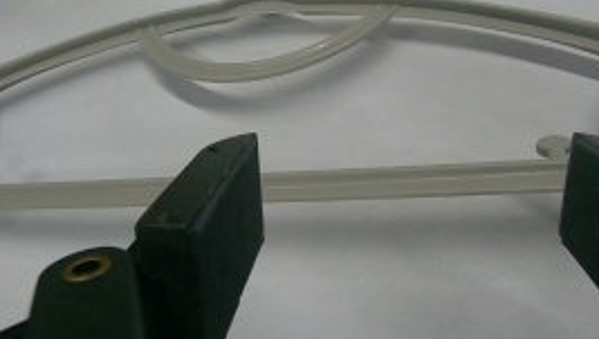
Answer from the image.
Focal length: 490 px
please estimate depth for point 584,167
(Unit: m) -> 0.087m, roughly.
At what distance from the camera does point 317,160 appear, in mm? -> Somewhere near 194mm.
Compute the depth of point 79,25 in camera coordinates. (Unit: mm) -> Depth: 275mm.
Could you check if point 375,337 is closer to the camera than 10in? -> Yes.
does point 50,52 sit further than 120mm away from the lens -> Yes.
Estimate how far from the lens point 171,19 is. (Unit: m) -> The camera is 0.239m from point 171,19.
